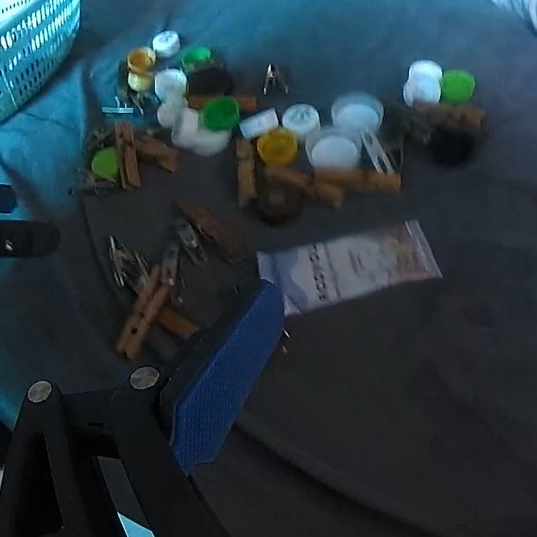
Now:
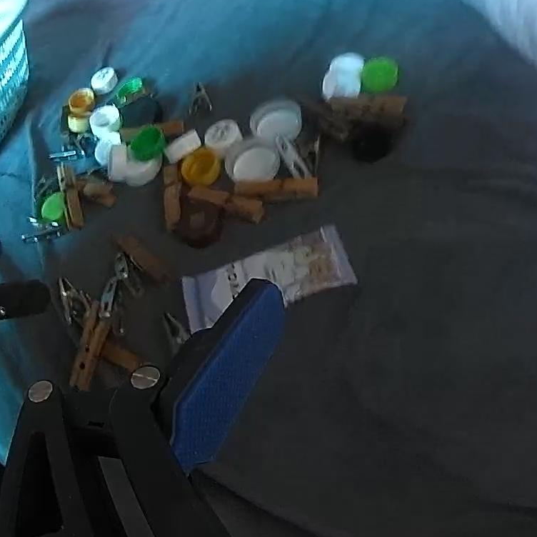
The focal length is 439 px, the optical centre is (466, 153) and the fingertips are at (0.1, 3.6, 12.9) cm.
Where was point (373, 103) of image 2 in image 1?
[454, 111]
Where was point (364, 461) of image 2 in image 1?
[445, 446]
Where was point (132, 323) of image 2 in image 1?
[193, 293]
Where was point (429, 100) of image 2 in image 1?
[506, 117]
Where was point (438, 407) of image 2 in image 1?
[518, 398]
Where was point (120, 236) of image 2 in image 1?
[184, 202]
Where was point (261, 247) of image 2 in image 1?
[343, 233]
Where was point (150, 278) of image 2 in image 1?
[218, 250]
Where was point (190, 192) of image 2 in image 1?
[266, 169]
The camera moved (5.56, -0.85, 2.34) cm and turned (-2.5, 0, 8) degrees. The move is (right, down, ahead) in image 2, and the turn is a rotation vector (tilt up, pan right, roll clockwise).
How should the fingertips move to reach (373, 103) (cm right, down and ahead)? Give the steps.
In image 1: (454, 111)
Lens distortion: small
Without the rotation = (454, 111) rotated by (2.5, 0, -8) degrees = (447, 94)
Disparity in x = 447 - 373 = 74 px
Pixels from centre = 447 - 466 = -19 px
Depth = (focal length * move right - pixels from centre * move ahead) / disparity = (439 * 5.56 - (-19) * 2.34) / 74 = (2440.84 - (-44.46)) / 74 = 2485.3 / 74 = 33.6 cm
Right of the camera = (x - centre x) * depth / focal length = (373 - 466) * 33.6 / 439 = -7.1 cm
Down from the camera = (y - centre y) * depth / focal length = (103 - 153) * 33.6 / 439 = -3.8 cm
From the fingertips = (right, down, depth) - fingertips = (-7.1, -3.8, 33.6) - (0.1, 3.6, 12.9) = (-7.2, -7.4, 20.7) cm
Between the fingers? no
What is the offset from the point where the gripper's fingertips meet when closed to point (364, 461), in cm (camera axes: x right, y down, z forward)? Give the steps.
In image 1: (445, 446)
Lens distortion: too large to triangulate
Depth: about 16.5 cm
Right of the camera: about -4.8 cm
Down from the camera: about 14.5 cm
From the fingertips = (right, down, depth) - fingertips = (-4.8, 14.5, 16.5) - (0.1, 3.6, 12.9) = (-4.9, 10.9, 3.6) cm
Between the fingers? no
